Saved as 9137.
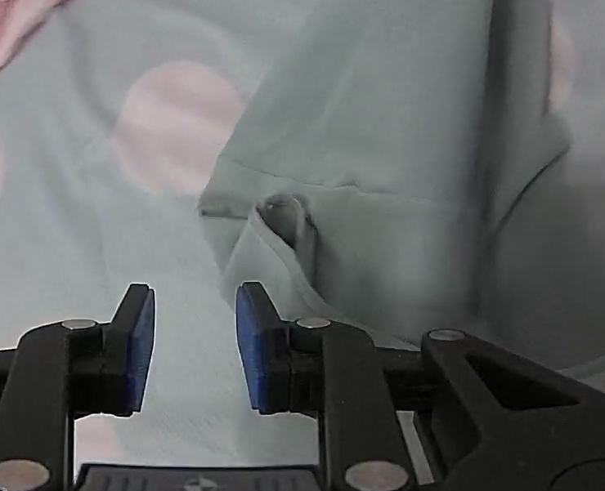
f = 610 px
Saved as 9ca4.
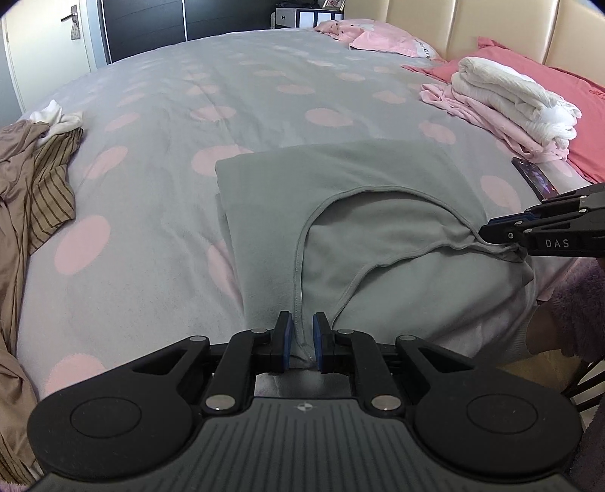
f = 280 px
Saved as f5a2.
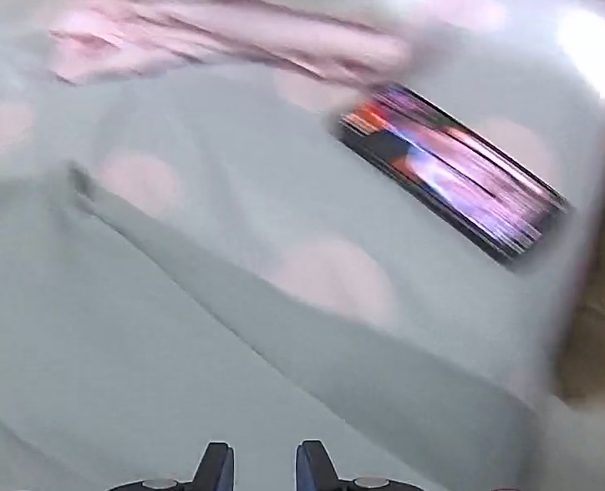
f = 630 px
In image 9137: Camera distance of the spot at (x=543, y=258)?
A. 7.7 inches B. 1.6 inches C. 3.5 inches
A
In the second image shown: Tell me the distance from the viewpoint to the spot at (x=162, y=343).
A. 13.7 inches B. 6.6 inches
B
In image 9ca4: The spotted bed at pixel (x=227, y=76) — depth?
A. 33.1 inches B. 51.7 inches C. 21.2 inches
C
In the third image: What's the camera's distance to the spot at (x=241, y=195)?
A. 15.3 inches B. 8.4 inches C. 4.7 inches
A
